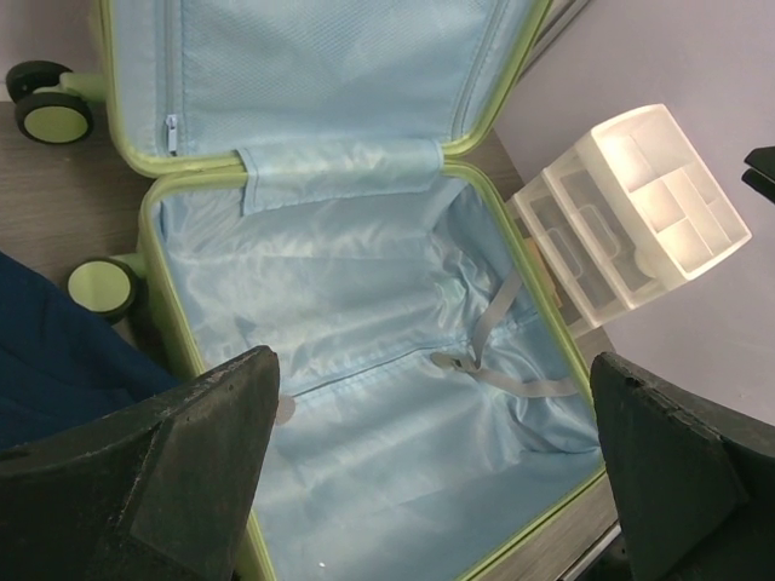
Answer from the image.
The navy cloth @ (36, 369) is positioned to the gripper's left.
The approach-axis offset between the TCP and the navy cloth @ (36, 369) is 10 centimeters.
